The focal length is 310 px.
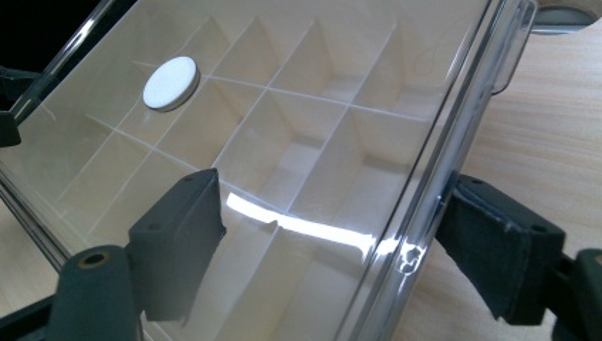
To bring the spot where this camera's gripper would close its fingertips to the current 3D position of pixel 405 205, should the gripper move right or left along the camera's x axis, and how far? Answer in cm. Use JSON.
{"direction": "right", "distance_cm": 2.0}

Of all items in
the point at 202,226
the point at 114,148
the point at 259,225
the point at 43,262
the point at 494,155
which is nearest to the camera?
the point at 202,226

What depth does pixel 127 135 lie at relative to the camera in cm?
22.1

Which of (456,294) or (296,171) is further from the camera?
(296,171)

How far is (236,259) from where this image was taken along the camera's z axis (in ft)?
0.616

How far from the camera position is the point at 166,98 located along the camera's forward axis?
6.27 inches

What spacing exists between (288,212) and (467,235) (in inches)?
2.92

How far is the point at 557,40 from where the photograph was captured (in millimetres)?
183

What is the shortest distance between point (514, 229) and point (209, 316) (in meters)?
0.160

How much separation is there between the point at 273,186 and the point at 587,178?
16.3 cm

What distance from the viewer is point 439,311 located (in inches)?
5.46

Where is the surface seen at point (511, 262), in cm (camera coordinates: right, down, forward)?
(4.7, 2.0, 6.8)

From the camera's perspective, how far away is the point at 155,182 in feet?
0.663

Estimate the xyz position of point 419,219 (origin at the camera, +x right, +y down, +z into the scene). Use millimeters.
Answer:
(32, 13, 83)

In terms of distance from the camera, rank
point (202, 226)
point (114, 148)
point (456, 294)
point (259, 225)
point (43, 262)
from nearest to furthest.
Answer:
point (202, 226) < point (456, 294) < point (259, 225) < point (114, 148) < point (43, 262)

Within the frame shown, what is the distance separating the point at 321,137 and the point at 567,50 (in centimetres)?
15.1

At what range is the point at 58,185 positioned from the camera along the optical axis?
0.796 ft

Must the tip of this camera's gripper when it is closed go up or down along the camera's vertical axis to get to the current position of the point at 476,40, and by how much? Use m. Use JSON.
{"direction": "up", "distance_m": 0.052}

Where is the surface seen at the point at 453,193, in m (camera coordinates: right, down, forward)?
(0.041, 0.006, 0.083)

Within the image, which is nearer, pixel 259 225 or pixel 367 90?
pixel 367 90

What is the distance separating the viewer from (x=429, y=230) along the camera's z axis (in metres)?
0.084

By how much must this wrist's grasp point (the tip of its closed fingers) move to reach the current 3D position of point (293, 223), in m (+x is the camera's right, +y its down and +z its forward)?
(-0.012, 0.016, 0.030)

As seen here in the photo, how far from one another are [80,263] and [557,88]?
224 mm

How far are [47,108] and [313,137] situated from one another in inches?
8.18

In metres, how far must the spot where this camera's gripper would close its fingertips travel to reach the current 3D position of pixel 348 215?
0.067

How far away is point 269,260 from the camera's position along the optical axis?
13.4 cm
